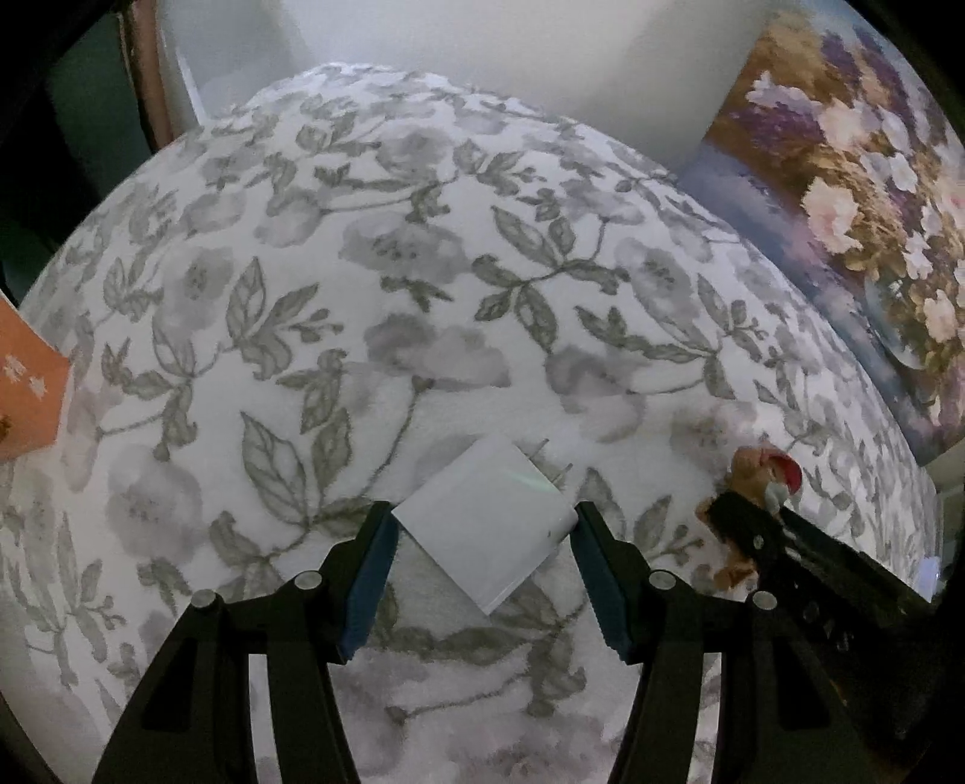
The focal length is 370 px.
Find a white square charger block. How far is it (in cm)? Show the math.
Location: (487, 518)
Edge pixels: (438, 565), (539, 471)
Apparent size = √((539 − 438)² + (565 − 471)²) = 138 px
Real size ≈ 4.2 cm
Distance from the camera = focal length × real size / apparent size = 370 × 4.2 / 138 = 11.3 cm
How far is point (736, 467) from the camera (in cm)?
15.2
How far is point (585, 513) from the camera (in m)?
0.110
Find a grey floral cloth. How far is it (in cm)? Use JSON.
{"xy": [373, 271], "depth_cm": 18.4}
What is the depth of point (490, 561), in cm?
10.3
